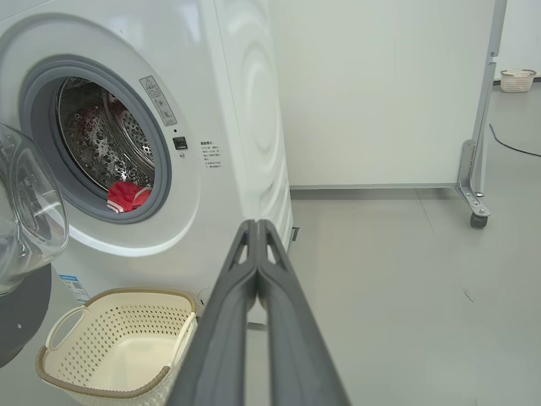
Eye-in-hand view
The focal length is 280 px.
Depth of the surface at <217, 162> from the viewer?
~45.0cm.
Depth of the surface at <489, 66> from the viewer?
~82.6cm.
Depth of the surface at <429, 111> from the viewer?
~91.0cm.
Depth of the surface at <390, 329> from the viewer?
~62.6cm.
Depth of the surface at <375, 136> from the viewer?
~97.5cm.
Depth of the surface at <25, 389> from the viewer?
~55.1cm.
